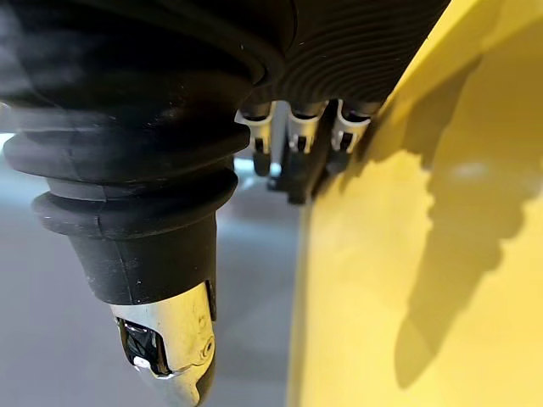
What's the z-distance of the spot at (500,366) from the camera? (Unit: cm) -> Estimated at 7.3 cm.
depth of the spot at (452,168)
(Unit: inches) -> It's 4.1 in away.
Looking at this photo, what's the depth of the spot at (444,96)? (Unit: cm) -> Roughly 11.6 cm.
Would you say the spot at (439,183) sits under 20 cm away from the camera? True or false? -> True.
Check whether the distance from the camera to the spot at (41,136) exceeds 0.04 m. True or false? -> True.
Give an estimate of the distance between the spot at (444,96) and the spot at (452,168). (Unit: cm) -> Close to 3.7 cm.
